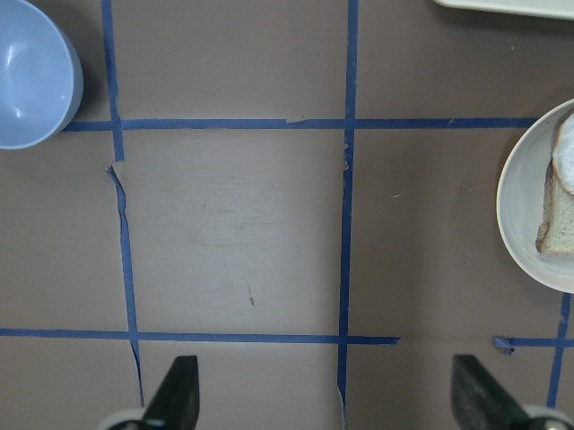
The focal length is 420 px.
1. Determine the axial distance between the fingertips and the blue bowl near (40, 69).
273 mm more.
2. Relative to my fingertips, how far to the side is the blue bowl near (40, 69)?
263 mm left, roughly.
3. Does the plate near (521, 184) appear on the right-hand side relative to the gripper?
Yes
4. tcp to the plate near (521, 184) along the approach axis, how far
Still 269 mm.
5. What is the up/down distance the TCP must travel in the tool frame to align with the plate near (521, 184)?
Nudge it 61 mm up.
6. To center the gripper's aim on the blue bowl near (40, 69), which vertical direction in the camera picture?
Camera frame says up.
